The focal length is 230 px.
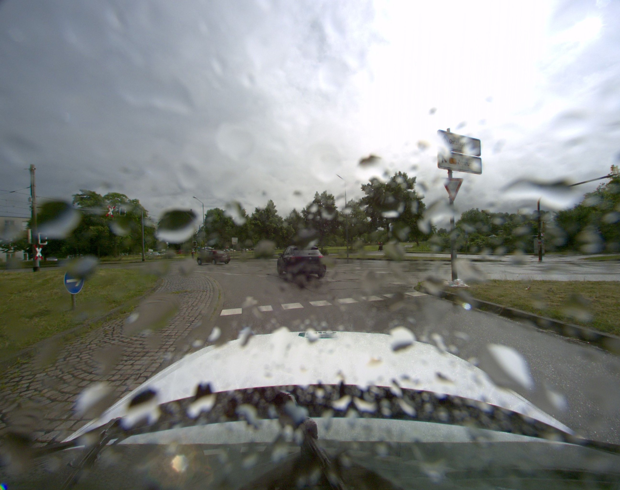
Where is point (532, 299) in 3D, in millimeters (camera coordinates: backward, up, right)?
(-5127, -1209, 4818)

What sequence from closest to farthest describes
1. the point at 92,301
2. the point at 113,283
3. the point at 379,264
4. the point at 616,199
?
the point at 92,301
the point at 113,283
the point at 379,264
the point at 616,199

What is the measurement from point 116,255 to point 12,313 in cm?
5655

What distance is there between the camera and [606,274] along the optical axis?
9.72 meters

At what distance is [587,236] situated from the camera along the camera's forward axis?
24.6 m

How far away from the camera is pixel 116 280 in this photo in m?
10.7

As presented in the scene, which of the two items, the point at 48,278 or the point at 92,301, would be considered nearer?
the point at 92,301

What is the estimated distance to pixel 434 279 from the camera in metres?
9.56

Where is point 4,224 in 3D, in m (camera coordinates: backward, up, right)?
(-60.50, 5.02, -80.80)

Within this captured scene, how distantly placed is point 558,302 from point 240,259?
36.4m

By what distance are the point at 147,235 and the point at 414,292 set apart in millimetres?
69410

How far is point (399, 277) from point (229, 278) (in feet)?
26.7

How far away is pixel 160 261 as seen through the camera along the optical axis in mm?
42355

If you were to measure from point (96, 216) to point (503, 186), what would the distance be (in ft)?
169

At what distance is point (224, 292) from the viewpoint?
8.06m

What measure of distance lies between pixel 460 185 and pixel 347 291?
495 cm

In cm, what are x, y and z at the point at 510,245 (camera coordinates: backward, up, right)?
(-2634, -26, 2232)

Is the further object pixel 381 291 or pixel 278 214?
pixel 278 214

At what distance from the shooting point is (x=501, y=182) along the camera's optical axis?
6.76m

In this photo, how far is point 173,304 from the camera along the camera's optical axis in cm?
598

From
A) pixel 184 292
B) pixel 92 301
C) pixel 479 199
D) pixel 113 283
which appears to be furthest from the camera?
pixel 113 283

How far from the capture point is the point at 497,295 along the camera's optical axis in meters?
5.63

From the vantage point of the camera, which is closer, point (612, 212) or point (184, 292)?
point (184, 292)
